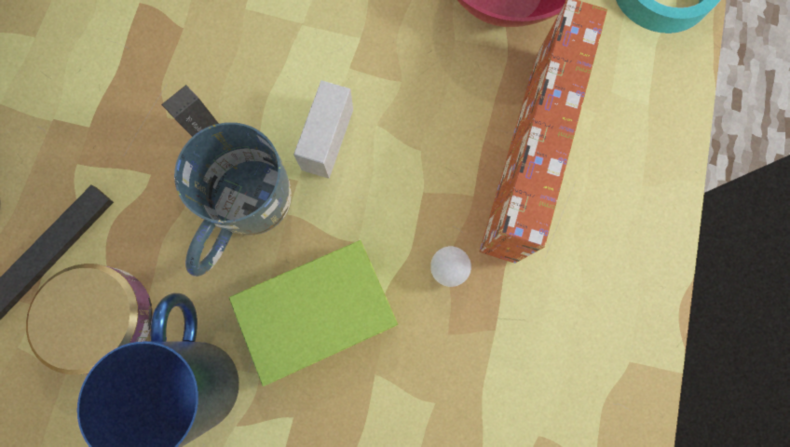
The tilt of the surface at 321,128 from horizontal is 0 degrees.
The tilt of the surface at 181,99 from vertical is 90 degrees.
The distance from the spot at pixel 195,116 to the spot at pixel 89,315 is 0.174 metres.
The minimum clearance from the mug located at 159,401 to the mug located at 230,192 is 0.015 metres.
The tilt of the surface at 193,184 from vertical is 3 degrees.
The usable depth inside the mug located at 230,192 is 0.071 metres.
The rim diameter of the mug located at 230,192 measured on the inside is 0.075 metres.
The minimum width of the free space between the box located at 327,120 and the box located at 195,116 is 0.077 metres.
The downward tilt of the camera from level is 78 degrees.
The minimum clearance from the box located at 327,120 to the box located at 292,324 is 0.068 metres.
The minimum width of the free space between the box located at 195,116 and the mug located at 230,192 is 0.024 metres.
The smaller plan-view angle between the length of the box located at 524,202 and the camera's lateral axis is 72 degrees.
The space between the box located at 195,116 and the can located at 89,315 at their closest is 0.124 metres.
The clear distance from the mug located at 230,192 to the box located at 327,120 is 0.011 metres.
